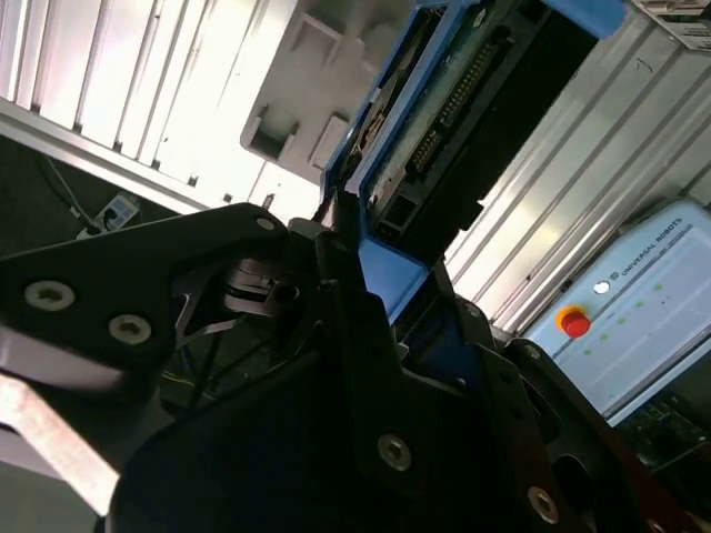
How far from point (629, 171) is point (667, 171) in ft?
0.138

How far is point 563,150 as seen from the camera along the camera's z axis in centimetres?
45.9

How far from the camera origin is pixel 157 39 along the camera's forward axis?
400 millimetres

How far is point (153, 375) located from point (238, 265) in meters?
0.040

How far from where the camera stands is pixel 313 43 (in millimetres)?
392

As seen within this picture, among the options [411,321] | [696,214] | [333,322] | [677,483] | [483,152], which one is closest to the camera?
[333,322]

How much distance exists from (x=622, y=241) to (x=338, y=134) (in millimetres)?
324

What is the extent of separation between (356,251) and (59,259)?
0.217 ft

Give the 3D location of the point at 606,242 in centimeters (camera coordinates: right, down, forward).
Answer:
(29.5, -2.6, 51.2)

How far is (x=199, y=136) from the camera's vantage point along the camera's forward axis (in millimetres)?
445

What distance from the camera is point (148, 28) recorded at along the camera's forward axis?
395mm

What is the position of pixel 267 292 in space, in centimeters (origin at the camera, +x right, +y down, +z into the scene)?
(-2.1, 0.7, 10.7)

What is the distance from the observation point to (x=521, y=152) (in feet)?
1.506

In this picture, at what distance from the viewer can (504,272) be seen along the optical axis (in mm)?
533

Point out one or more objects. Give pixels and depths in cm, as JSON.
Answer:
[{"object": "disk", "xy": [444, 103], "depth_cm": 11.7}]

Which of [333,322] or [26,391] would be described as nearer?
[26,391]

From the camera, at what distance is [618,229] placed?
0.502m

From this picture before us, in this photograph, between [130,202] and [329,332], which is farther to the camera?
[130,202]
